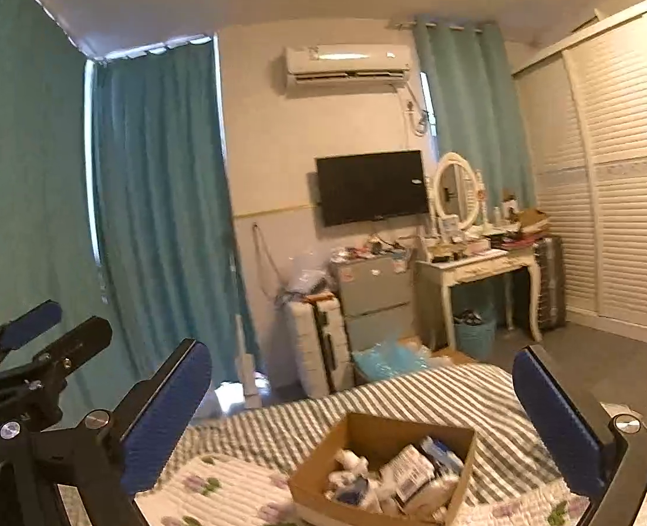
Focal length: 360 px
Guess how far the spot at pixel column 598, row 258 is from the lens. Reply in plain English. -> Maybe 194 centimeters.
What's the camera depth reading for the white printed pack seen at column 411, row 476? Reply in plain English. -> Around 43 centimeters.
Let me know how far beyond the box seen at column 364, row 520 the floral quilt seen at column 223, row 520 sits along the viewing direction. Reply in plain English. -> Around 9 centimeters deeper.
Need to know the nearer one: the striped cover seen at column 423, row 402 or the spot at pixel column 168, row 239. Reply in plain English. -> The striped cover seen at column 423, row 402.
